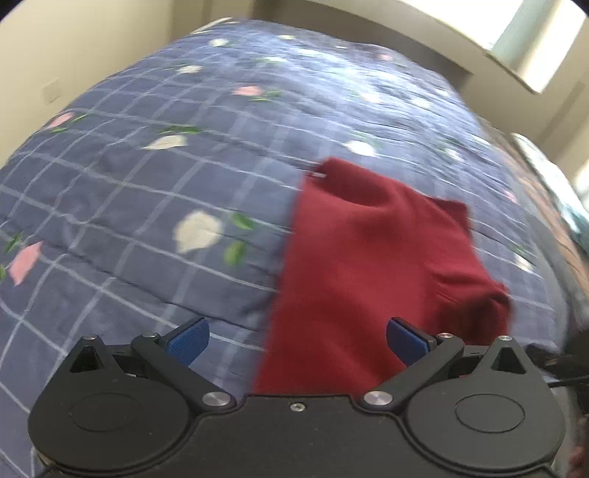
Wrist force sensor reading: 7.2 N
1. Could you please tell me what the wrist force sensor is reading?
7.2 N
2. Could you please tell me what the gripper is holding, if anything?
The gripper isn't holding anything.
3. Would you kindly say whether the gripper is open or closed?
It's open.
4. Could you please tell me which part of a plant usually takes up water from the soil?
The roots
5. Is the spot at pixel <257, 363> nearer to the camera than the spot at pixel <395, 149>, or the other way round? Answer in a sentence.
Measured from the camera, the closer of the spot at pixel <395, 149> and the spot at pixel <257, 363> is the spot at pixel <257, 363>.
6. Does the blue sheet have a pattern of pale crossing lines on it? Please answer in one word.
Yes
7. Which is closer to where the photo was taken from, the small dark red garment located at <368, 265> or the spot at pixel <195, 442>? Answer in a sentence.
Between the small dark red garment located at <368, 265> and the spot at pixel <195, 442>, the lens is nearest to the spot at pixel <195, 442>.
